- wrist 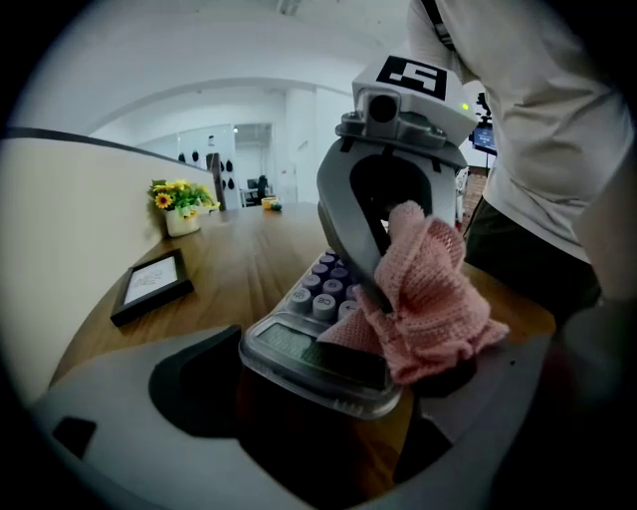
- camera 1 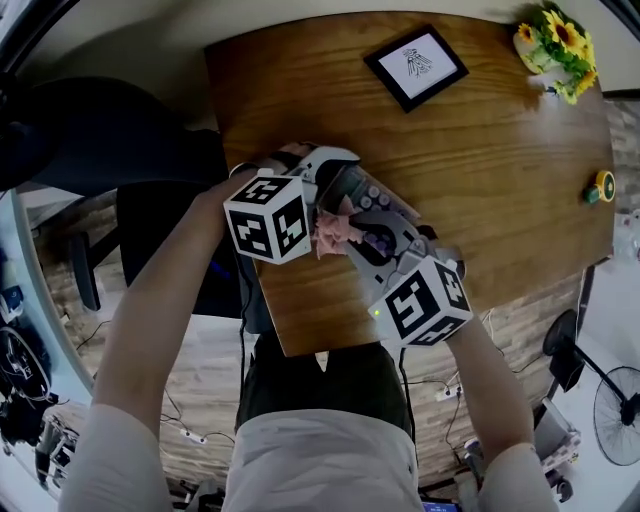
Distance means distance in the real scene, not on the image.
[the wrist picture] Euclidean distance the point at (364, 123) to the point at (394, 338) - 15.6 cm.
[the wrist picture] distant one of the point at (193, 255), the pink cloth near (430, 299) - The point at (193, 255).
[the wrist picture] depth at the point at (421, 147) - 10.1 cm.
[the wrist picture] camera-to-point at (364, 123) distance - 10.0 cm.
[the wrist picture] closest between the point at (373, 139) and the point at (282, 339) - The point at (282, 339).
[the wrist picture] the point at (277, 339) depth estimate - 8.2 cm.
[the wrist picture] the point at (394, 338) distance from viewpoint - 6.5 cm.
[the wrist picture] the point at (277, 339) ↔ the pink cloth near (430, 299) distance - 8.5 cm.
